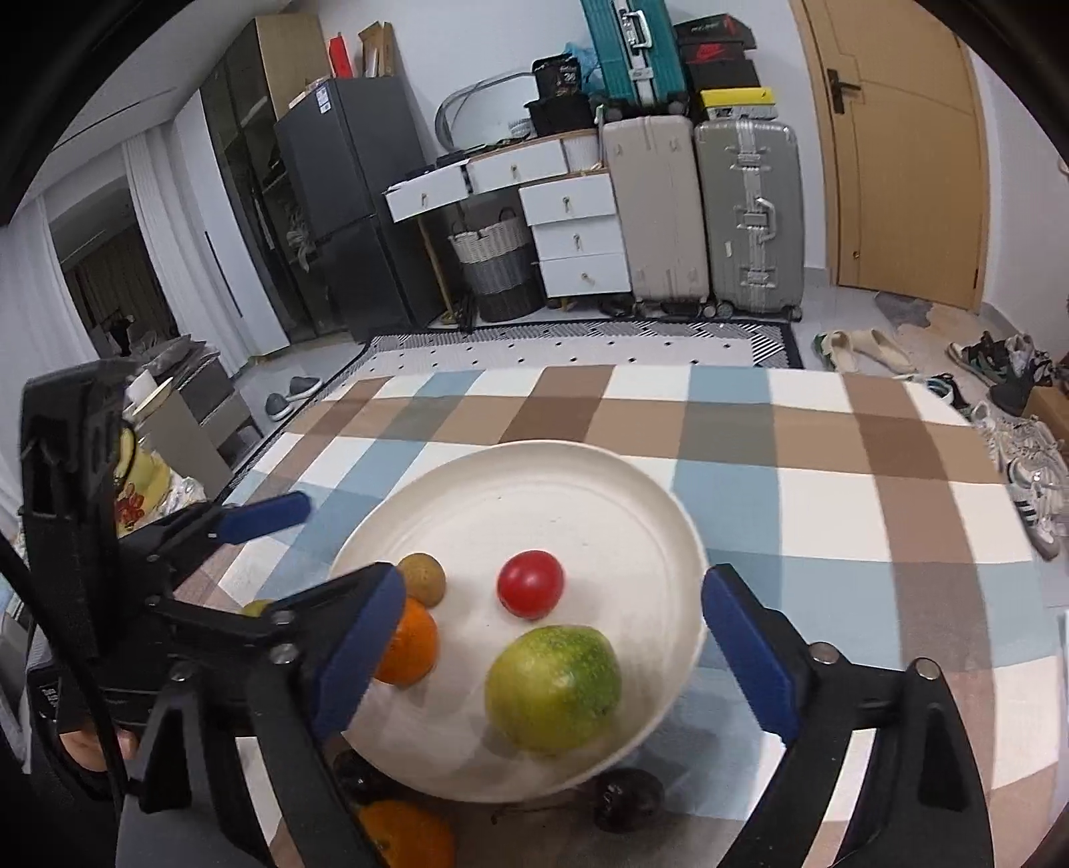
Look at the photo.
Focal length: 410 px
The green-yellow fruit at (553, 688) is staying where it is; to get the small brown fruit at (423, 578) there, must it go farther from the camera or closer to it? -> Closer
The green-yellow fruit at (553, 688) stays put while the red tomato at (530, 583) is moved to it. Is that move closer to the camera or farther from the camera? -> Closer
To reach the white plate at (535, 468) in this image, which way should the green-yellow fruit at (553, 688) go vertically? -> Up
Which way does the green-yellow fruit at (553, 688) need to move relative to the camera to reach the white plate at (535, 468), farther or closer? -> Farther
Does the red tomato at (530, 583) have a width larger than 71 mm? -> No
